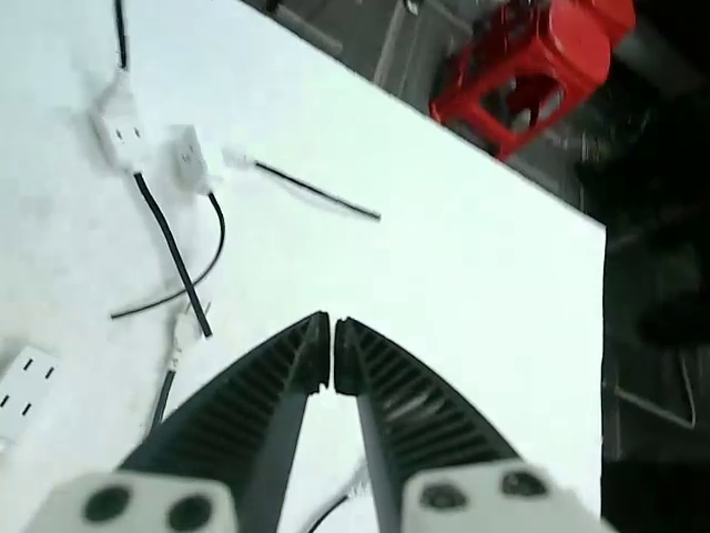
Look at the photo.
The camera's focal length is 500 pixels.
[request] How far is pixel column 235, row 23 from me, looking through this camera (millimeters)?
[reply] Maybe 450 millimeters.
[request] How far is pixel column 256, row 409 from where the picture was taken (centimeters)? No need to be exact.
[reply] Approximately 10 centimeters.
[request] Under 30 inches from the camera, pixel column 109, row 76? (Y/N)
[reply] Y.
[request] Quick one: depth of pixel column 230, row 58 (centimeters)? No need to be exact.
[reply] Its depth is about 44 centimeters.
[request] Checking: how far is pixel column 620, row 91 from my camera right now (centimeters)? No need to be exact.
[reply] Depth: 193 centimeters.
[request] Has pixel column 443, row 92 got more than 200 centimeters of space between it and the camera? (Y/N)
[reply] N.
